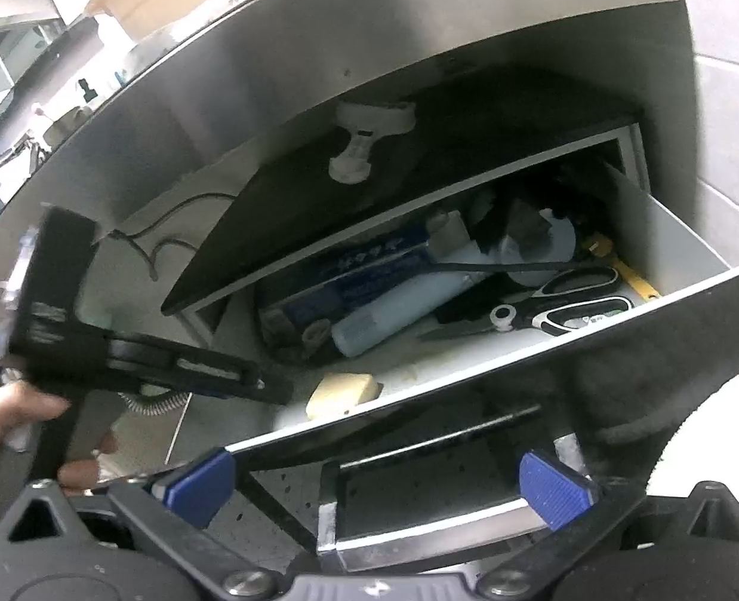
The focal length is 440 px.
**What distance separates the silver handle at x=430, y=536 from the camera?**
18.6 centimetres.

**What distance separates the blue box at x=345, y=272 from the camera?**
45.5 centimetres.

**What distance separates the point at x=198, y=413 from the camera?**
34.1 centimetres.

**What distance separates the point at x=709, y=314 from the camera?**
14.8 centimetres.

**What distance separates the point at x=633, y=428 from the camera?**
19.5 centimetres.

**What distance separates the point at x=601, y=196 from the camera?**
32.4 centimetres.

